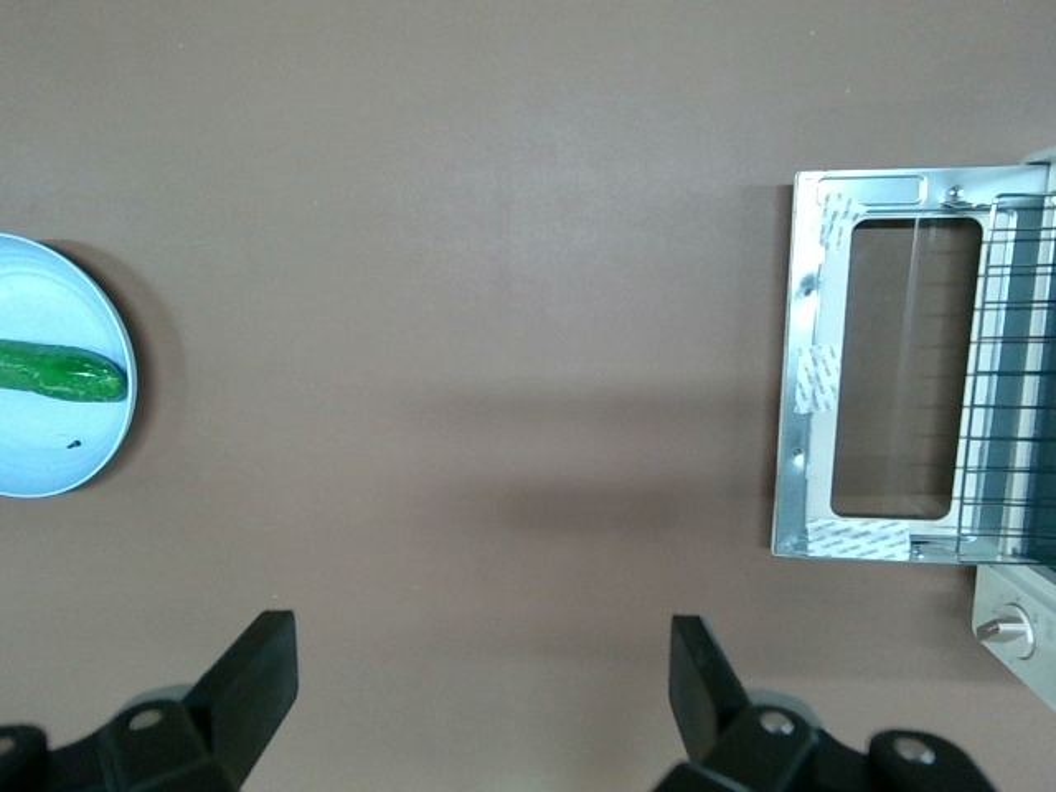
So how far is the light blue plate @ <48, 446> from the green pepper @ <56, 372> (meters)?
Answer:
0.090 m
